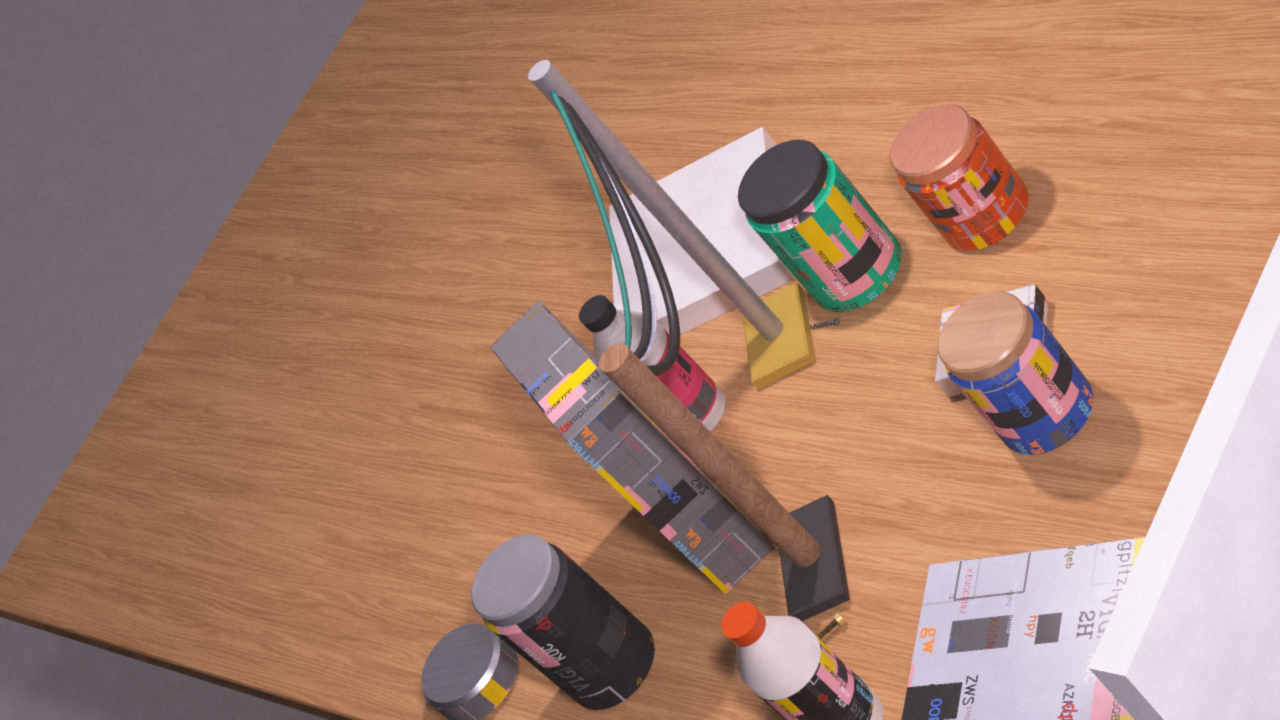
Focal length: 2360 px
Does the jar at [958, 177] surpass 0.04 m in width? True or false?
True.

Looking at this picture, how long is the jar at [958, 177]?
Around 0.13 m, longest side.

What is the depth value of the bolt at [832, 625]?
That's 1.85 m.

